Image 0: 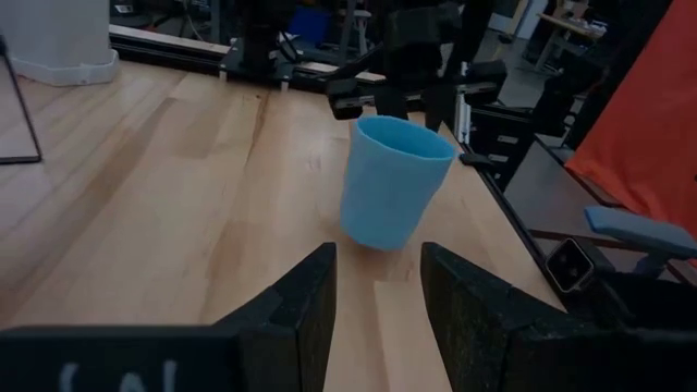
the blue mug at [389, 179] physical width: 79 millimeters.
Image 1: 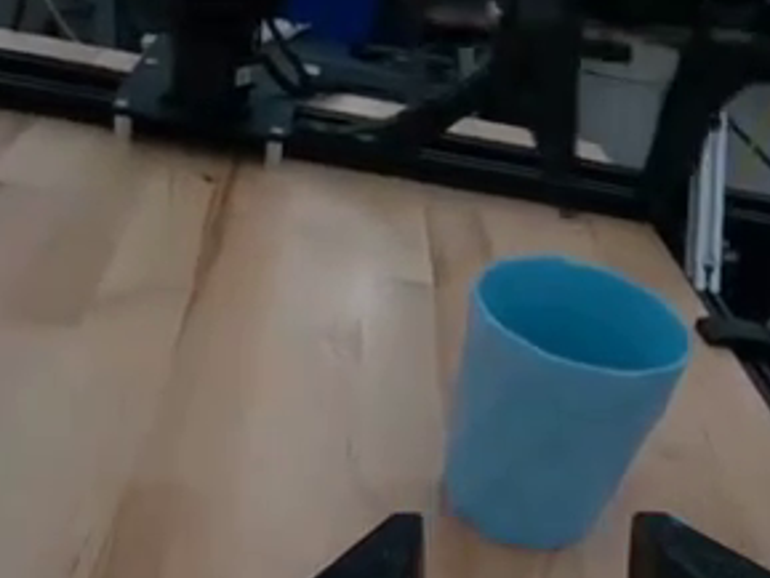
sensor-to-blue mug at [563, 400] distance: 312 millimeters.
